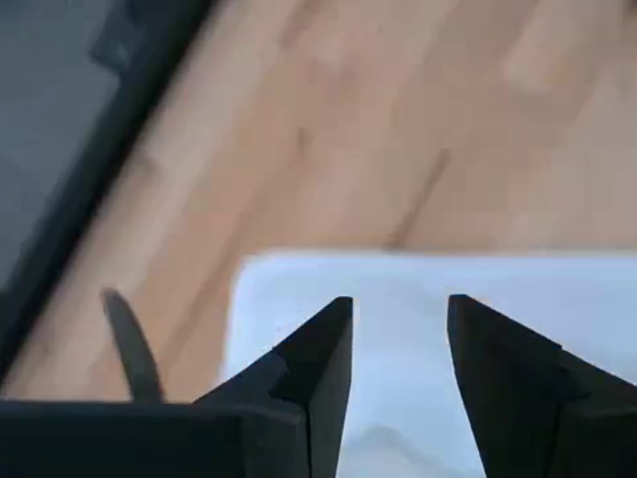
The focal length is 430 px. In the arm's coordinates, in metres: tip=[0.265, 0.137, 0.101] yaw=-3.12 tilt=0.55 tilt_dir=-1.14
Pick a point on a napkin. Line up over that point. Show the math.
Napkin: at (466, 284)
Where the gripper would land: (437, 314)
Error right in the picture ≈ 0.014 m
Error up in the picture ≈ 0.015 m
Picture right, in the arm's axes = (cos(yaw), sin(yaw)) = (cos(-3.12), sin(-3.12)) = (-1.000, -0.022)
Picture up, in the arm's axes = (-sin(yaw), cos(yaw)) = (0.022, -1.000)
Move = error right × picture right + error up × picture up = 0.014 × (-1.000, -0.022) + 0.015 × (0.022, -1.000) = (-0.014, -0.015) m
Target = tip + move = (0.265, 0.137) + (-0.014, -0.015) = (0.251, 0.122) m
Length of the move = √((-0.014)² + (-0.015)²) = 0.021 m
Lined up already (within 0.02 m)? 0.021 ≥ 0.02, so no
